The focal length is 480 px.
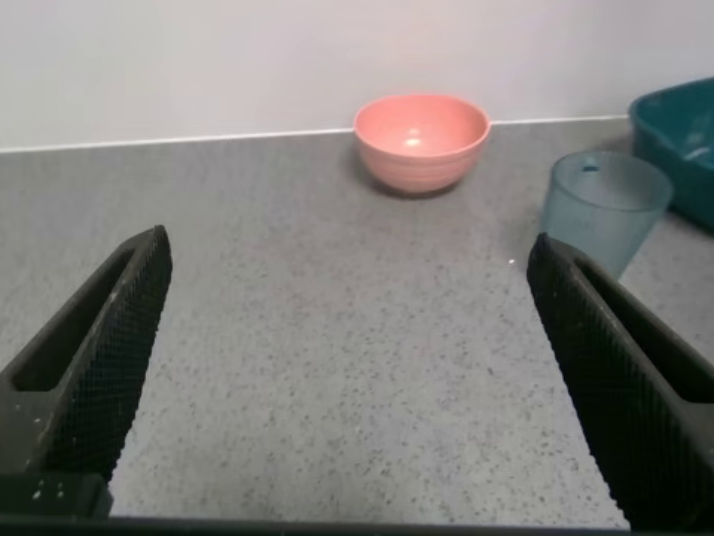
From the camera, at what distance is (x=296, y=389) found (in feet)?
1.240

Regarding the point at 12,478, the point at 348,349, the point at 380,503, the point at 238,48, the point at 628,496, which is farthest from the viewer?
the point at 238,48

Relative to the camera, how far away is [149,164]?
628mm

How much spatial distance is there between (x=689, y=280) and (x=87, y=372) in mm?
519

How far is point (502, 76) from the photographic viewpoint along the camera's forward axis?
2.122 feet

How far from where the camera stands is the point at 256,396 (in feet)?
1.222

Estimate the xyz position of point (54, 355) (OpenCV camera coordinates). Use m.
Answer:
(-0.052, 0.015, 0.078)

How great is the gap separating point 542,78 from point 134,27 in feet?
1.733

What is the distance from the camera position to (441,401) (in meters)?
0.373

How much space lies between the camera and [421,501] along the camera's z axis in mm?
319

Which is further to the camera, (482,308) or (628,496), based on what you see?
(482,308)

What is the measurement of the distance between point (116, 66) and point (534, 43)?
0.538 m

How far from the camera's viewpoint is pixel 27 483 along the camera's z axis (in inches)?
2.24

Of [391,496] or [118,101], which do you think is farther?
[118,101]

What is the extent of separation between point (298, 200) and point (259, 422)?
284 millimetres

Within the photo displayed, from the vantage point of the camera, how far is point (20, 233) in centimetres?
52.4

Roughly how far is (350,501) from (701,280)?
37.4 cm

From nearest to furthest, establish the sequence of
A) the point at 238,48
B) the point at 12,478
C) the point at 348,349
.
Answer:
the point at 12,478, the point at 348,349, the point at 238,48

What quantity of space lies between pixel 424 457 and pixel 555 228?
0.212 m

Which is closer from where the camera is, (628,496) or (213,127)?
(628,496)

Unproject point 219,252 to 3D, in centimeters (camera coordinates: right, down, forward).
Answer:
(-14.6, -1.6, 49.6)

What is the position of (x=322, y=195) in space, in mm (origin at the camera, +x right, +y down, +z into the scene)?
(-43, -85, 569)

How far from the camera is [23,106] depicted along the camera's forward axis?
62.4 centimetres
